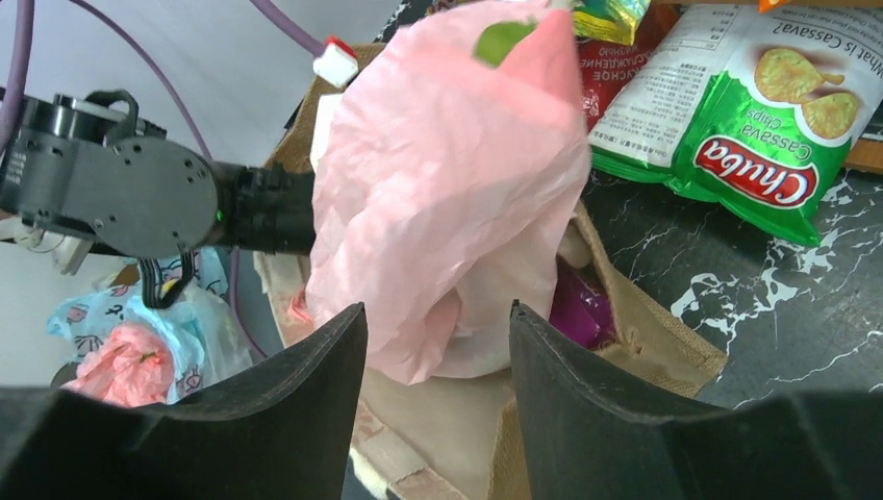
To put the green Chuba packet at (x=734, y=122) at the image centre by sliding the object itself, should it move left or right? Left
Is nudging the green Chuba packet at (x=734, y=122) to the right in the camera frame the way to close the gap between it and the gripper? No
